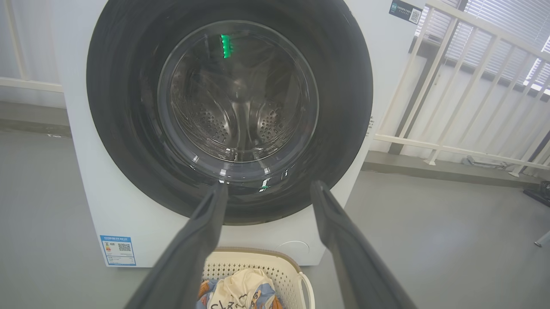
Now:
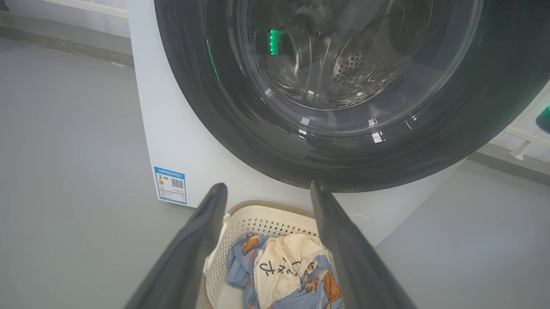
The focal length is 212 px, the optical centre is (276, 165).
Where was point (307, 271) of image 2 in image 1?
[252, 301]
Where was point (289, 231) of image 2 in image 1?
[236, 269]
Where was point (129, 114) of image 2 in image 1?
[70, 186]
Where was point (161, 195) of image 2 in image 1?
[110, 262]
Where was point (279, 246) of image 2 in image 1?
[227, 284]
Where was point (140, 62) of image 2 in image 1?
[80, 150]
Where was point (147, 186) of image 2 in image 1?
[94, 256]
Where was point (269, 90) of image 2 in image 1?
[195, 157]
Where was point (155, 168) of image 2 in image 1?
[101, 236]
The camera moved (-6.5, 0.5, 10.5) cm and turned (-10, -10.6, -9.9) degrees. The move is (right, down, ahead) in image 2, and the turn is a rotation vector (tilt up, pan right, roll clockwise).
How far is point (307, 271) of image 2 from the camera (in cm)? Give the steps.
Match in image 1: (252, 301)
Lens distortion: small
With the camera's turn undone = (252, 301) rotated by (10, 10.6, 9.9) degrees = (274, 250)
Shift in x = 274 - 307 = -33 px
Pixels from centre = 274 - 276 = -2 px
Depth = (focal length · move right - pixels from centre · move ahead) / shift = (212 · (-6.5) - (-2) · 10.5) / (-33) = (-1378 - (-21)) / (-33) = -1357 / (-33) = 41.1 cm
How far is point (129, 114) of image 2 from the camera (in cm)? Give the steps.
Match in image 1: (70, 186)
Lens distortion: too large to triangulate
Estimated depth ≈ 81.6 cm
